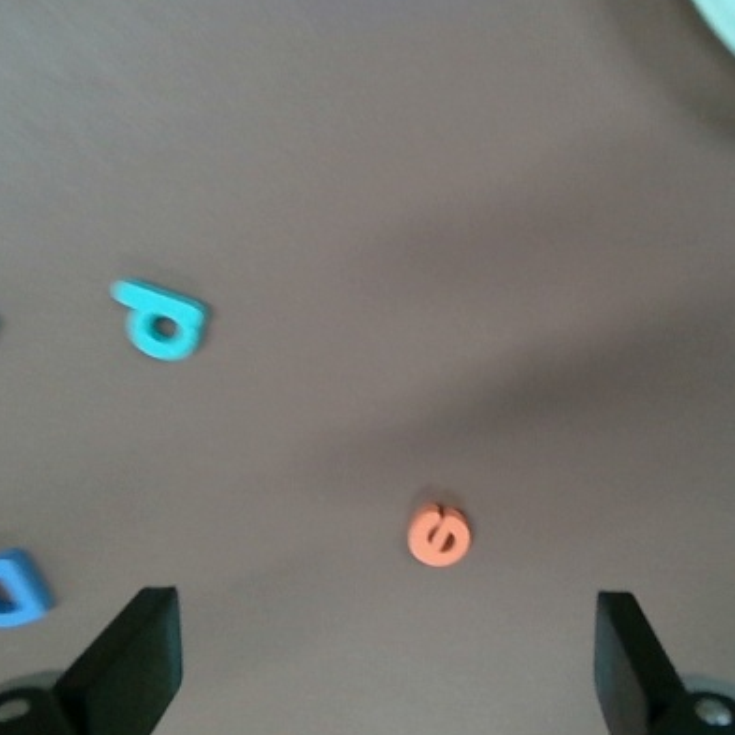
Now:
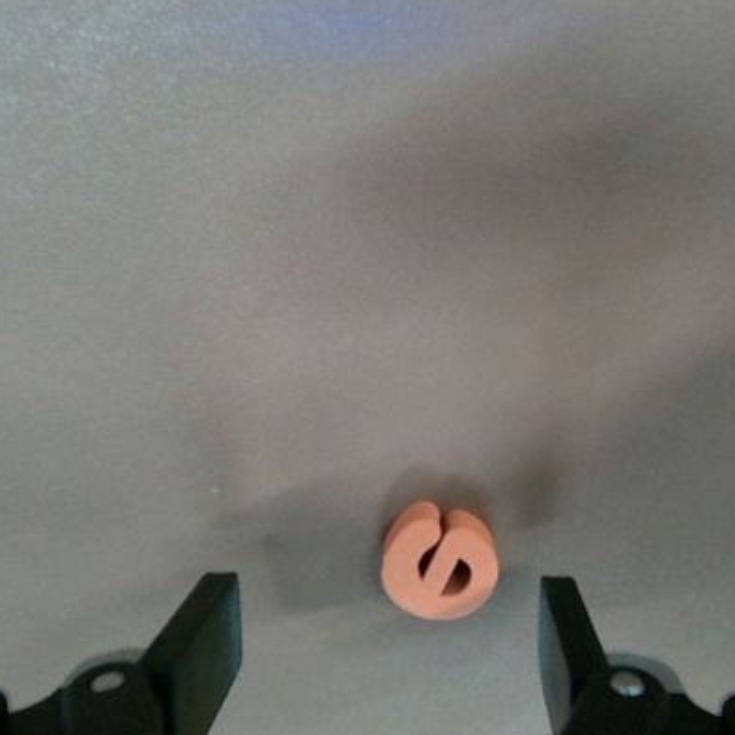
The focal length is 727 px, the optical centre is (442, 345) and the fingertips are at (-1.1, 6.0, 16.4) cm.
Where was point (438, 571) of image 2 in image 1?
[438, 539]
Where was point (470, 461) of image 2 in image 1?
[458, 478]
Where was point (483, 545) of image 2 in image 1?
[462, 524]
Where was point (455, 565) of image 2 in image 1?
[447, 536]
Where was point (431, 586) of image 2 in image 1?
[434, 547]
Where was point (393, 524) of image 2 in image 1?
[414, 514]
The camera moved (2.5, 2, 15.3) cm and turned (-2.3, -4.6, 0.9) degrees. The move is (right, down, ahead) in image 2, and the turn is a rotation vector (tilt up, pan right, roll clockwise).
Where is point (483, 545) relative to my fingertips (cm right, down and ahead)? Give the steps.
In image 1: (462, 524)
Lens distortion: small
With the camera's turn undone = (462, 524) rotated by (2.3, 4.6, -0.9) degrees = (523, 493)
Shift in y = 493 - 545 = -52 px
Pixels from centre = 493 - 345 = 148 px
Depth = (focal length × move down - pixels from centre × move ahead) / shift = (727 × 2 - 148 × 15.3) / (-52) = (1454 - 2264.4) / (-52) = -810.4 / (-52) = 15.6 cm
Right of the camera = (x - centre x) × depth / focal length = (483 - 442) × 15.6 / 727 = 0.9 cm
Down from the camera = (y - centre y) × depth / focal length = (545 - 345) × 15.6 / 727 = 4.3 cm
From the fingertips = (right, down, depth) - fingertips = (0.9, 4.3, 15.6) - (-1.1, 6.0, 16.4) = (2.0, -1.7, -0.8) cm
Is that point where the fingertips would close? maybe
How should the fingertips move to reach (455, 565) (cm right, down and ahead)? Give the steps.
In image 1: (447, 536)
Lens distortion: small
With the camera's turn undone = (447, 536) rotated by (2.3, 4.6, -0.9) degrees = (508, 505)
Shift in y = 505 - 565 = -60 px
Pixels from centre = 505 - 345 = 160 px
Depth = (focal length × move down - pixels from centre × move ahead) / shift = (727 × 2 - 160 × 15.3) / (-60) = (1454 - 2448) / (-60) = -994 / (-60) = 16.6 cm
Right of the camera = (x - centre x) × depth / focal length = (455 - 442) × 16.6 / 727 = 0.3 cm
Down from the camera = (y - centre y) × depth / focal length = (565 - 345) × 16.6 / 727 = 5.0 cm
From the fingertips = (right, down, depth) - fingertips = (0.3, 5.0, 16.6) - (-1.1, 6.0, 16.4) = (1.4, -1.0, 0.2) cm
Is that point where the fingertips would close? yes
